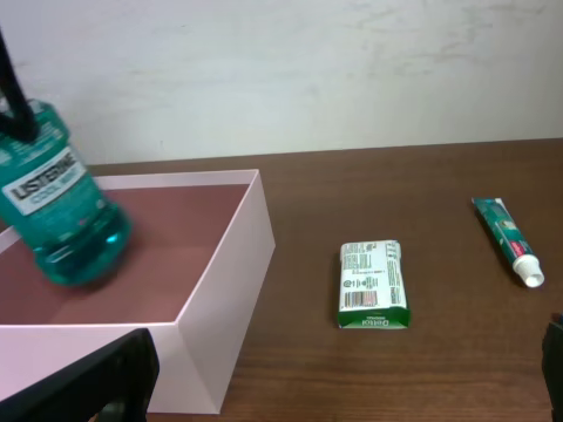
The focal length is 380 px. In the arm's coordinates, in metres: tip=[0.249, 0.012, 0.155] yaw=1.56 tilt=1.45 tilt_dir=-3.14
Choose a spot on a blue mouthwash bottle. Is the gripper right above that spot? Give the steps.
Blue mouthwash bottle: pixel (28, 176)
Where the gripper would land: below the picture
Gap right in the picture ~ -0.221 m
Gap up in the picture ~ 0.172 m
Picture right, in the arm's axes = (cos(yaw), sin(yaw)) = (cos(1.56), sin(1.56)) = (0.011, 1.000)
Picture up, in the arm's axes = (-sin(yaw), cos(yaw)) = (-1.000, 0.011)
Move = gap right * picture right + gap up * picture up = -0.221 * (0.011, 1.000) + 0.172 * (-1.000, 0.011) = (-0.174, -0.219) m
New position = tip + move = (0.249, 0.012) + (-0.174, -0.219) = (0.075, -0.207) m
Length of the move = sqrt((-0.174)**2 + (-0.219)**2) = 0.280 m
Lined up (within 0.02 m)? 0.280 >= 0.02, so no
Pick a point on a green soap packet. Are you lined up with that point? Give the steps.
Green soap packet: pixel (372, 308)
Where the gripper would land: below the picture
Gap right in the picture ~ 0.013 m
Gap up in the picture ~ 0.145 m
Picture right, in the arm's axes = (cos(yaw), sin(yaw)) = (cos(1.56), sin(1.56)) = (0.011, 1.000)
Picture up, in the arm's axes = (-sin(yaw), cos(yaw)) = (-1.000, 0.011)
Move = gap right * picture right + gap up * picture up = 0.013 * (0.011, 1.000) + 0.145 * (-1.000, 0.011) = (-0.145, 0.015) m
New position = tip + move = (0.249, 0.012) + (-0.145, 0.015) = (0.104, 0.027) m
Length of the move = sqrt((-0.145)**2 + 0.015**2) = 0.146 m
Lined up (within 0.02 m)? 0.146 >= 0.02, so no
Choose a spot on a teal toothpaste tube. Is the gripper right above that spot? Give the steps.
Teal toothpaste tube: pixel (492, 210)
Where the gripper would land: below the picture
Gap right in the picture ~ 0.151 m
Gap up in the picture ~ 0.288 m
Picture right, in the arm's axes = (cos(yaw), sin(yaw)) = (cos(1.56), sin(1.56)) = (0.011, 1.000)
Picture up, in the arm's axes = (-sin(yaw), cos(yaw)) = (-1.000, 0.011)
Move = gap right * picture right + gap up * picture up = 0.151 * (0.011, 1.000) + 0.288 * (-1.000, 0.011) = (-0.286, 0.154) m
New position = tip + move = (0.249, 0.012) + (-0.286, 0.154) = (-0.037, 0.166) m
Length of the move = sqrt((-0.286)**2 + 0.154**2) = 0.325 m
Lined up (within 0.02 m)? 0.325 >= 0.02, so no
